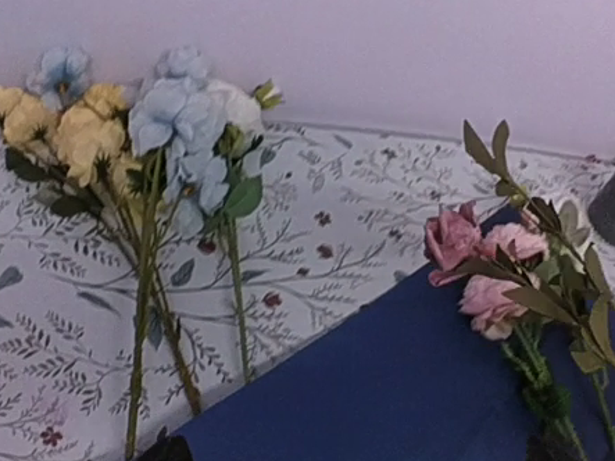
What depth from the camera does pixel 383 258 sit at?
0.440 metres

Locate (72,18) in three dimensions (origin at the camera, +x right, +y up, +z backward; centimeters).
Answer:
(-23.6, 20.6, -39.9)

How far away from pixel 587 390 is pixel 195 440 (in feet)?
1.181

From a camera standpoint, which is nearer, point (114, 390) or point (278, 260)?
point (114, 390)

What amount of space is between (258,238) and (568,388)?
0.323 m

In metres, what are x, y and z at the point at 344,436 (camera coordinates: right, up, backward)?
(0.024, -0.145, -0.311)

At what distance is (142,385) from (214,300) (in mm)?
96

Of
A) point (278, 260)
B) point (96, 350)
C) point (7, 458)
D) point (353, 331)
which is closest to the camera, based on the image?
point (7, 458)

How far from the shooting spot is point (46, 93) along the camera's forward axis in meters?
0.408

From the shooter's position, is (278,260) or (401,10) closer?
(278,260)

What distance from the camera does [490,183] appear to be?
1.839 ft

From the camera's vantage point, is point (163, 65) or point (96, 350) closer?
point (96, 350)

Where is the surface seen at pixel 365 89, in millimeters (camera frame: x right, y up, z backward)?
(68, 169, -547)

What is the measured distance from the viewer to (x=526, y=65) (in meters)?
0.558

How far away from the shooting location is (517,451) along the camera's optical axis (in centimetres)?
33.1

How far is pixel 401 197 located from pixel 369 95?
142 mm

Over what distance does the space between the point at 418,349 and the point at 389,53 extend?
0.331 meters

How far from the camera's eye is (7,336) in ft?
0.988

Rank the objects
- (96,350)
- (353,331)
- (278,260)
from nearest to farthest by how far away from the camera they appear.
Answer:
(96,350) → (353,331) → (278,260)

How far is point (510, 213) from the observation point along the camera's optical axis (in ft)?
1.753

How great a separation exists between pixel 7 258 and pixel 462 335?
1.303 ft

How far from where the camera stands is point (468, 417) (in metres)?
0.345

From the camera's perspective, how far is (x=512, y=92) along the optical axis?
1.933ft
